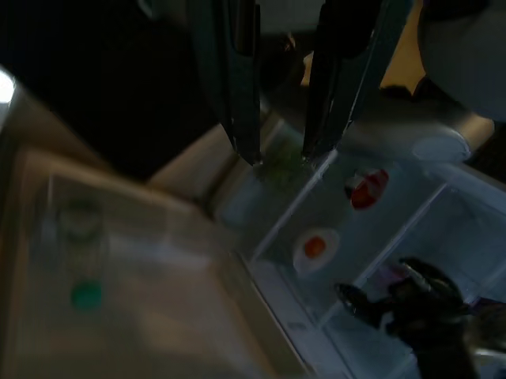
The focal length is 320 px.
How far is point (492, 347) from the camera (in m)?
0.265
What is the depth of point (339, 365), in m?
0.674
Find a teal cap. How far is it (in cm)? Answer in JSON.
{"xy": [87, 292], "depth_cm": 33.2}
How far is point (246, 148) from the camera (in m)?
0.095
